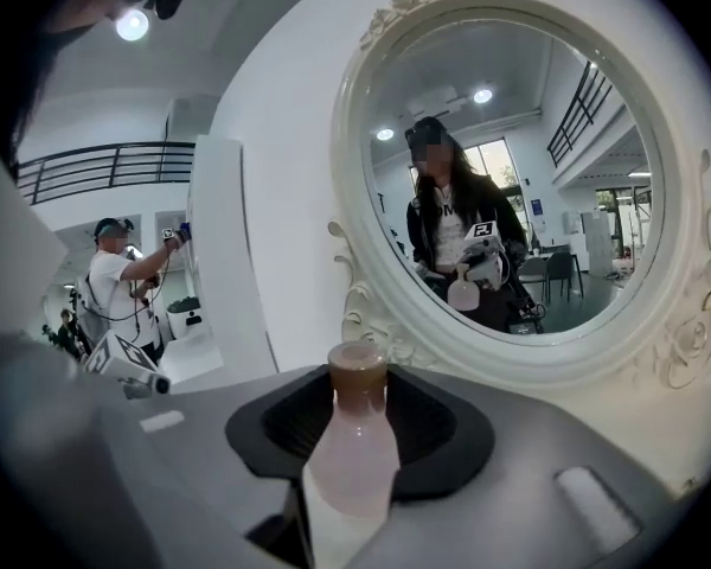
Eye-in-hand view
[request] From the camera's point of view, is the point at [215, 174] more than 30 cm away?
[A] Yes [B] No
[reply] A
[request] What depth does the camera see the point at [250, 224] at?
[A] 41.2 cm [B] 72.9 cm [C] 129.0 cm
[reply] B
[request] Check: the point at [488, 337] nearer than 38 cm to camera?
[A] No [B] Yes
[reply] B
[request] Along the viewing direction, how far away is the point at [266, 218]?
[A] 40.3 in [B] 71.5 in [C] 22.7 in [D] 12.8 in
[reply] C
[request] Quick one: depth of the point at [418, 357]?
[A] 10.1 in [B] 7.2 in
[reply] A
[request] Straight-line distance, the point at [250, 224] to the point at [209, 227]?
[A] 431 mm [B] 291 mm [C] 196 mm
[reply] C
